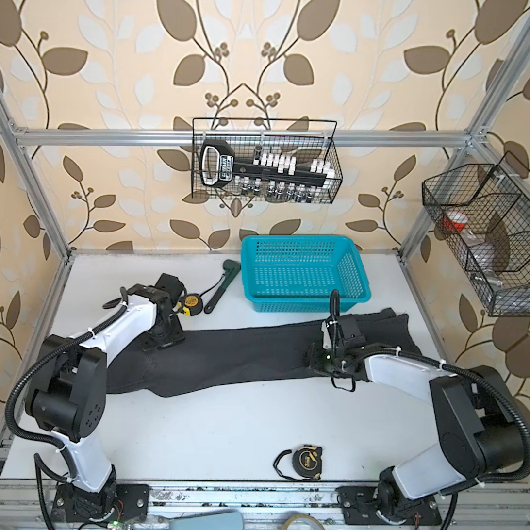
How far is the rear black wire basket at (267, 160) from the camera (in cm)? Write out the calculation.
Edge pixels: (267, 119), (267, 201)
True size ≈ 21.4 cm
Size in the image = 201 - 119 = 82 px
Focal length ≈ 360 px
Depth = focal length × true size / size in the image = 360 × 21.4 / 82 = 94.0 cm
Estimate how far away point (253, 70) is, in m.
0.823
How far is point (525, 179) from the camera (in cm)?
79.1
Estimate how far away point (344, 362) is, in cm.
70.7
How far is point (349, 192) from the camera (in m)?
1.074
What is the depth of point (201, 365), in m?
0.934
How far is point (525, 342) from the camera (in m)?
0.803
